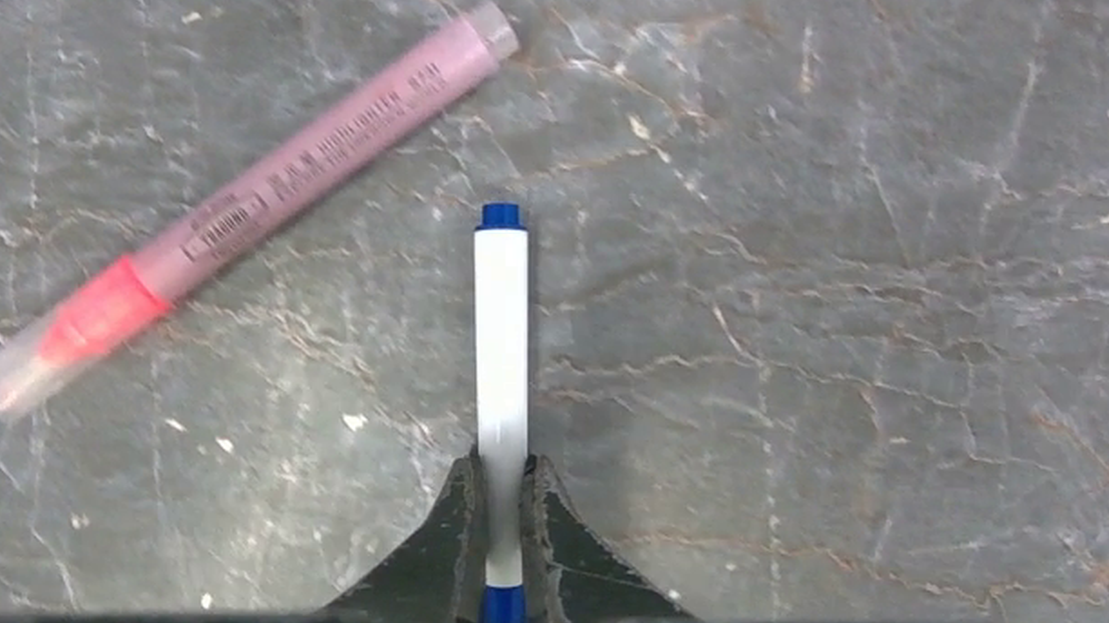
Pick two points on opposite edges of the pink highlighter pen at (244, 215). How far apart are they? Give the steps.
Actual size ≈ 1.1 cm
Endpoints: (224, 187), (262, 240)
Apparent size = √((262 − 224)² + (240 − 187)²) = 65 px
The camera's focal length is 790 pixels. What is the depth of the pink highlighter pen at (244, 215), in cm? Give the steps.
Depth = focal length × actual size ÷ apparent size = 790 × 1.1 ÷ 65 = 13.4 cm
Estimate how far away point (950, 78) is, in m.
0.146
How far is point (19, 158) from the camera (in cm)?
15.0
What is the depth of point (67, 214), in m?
0.151
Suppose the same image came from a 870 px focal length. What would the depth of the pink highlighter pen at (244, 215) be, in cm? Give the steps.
Depth = focal length × actual size ÷ apparent size = 870 × 1.1 ÷ 65 = 14.7 cm
